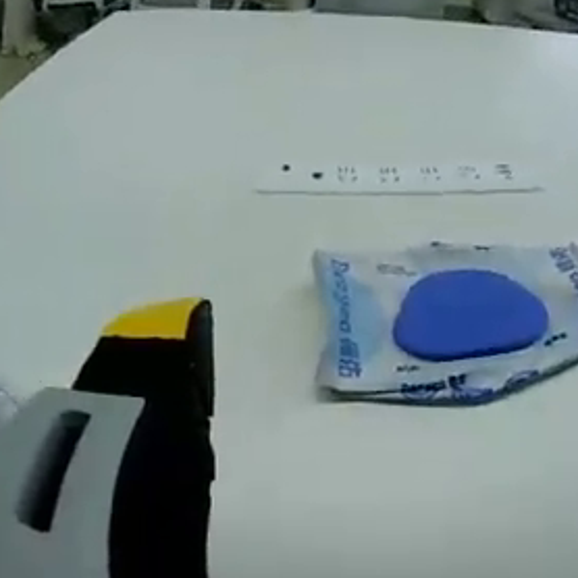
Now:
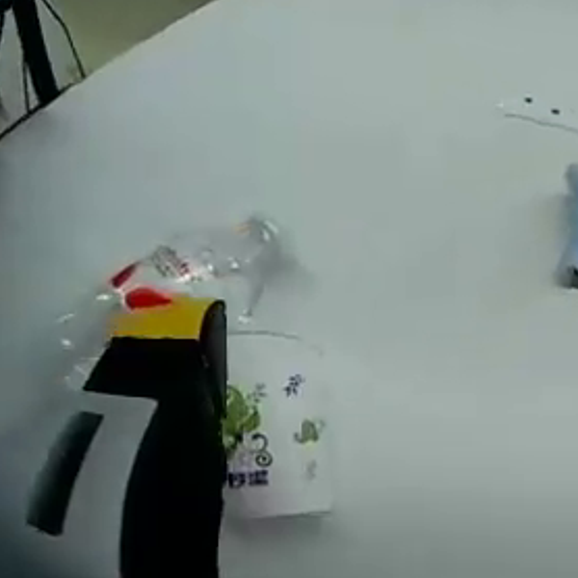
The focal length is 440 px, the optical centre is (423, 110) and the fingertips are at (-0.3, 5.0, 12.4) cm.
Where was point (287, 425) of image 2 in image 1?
out of view
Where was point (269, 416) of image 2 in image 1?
out of view
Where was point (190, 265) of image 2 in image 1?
out of view
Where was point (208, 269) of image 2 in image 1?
out of view
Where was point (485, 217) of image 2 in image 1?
[229, 331]
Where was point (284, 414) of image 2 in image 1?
out of view
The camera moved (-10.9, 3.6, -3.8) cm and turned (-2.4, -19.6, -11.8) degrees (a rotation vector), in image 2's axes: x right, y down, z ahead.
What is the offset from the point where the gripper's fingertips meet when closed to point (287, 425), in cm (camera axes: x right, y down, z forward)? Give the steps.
Same point in image 1: out of view, so can't triangulate
Depth by eye ≈ 13.3 cm
Right of the camera ≈ -5.3 cm
Down from the camera ≈ 12.3 cm
From the fingertips = (right, down, depth) - fingertips = (-5.3, 12.3, 13.3) - (-0.3, 5.0, 12.4) = (-5.0, 7.3, 0.9) cm
Between the fingers? no
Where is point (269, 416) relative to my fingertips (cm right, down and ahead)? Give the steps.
Same point in image 1: out of view, so can't triangulate
Depth by eye ≈ 13.2 cm
Right of the camera ≈ -6.0 cm
Down from the camera ≈ 11.8 cm
From the fingertips = (right, down, depth) - fingertips = (-6.0, 11.8, 13.2) - (-0.3, 5.0, 12.4) = (-5.7, 6.8, 0.8) cm
Between the fingers? no
